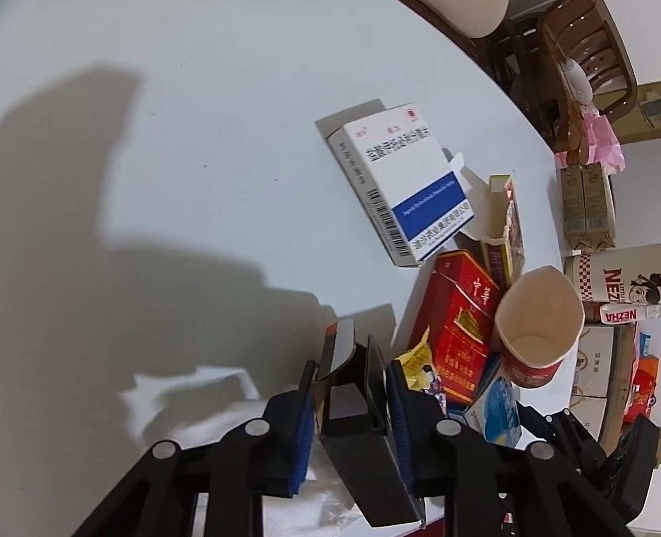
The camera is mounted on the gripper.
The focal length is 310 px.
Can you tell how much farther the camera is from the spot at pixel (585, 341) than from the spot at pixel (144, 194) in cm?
136.4cm.
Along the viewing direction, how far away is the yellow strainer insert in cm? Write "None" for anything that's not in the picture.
None
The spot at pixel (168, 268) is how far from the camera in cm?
11.5cm.
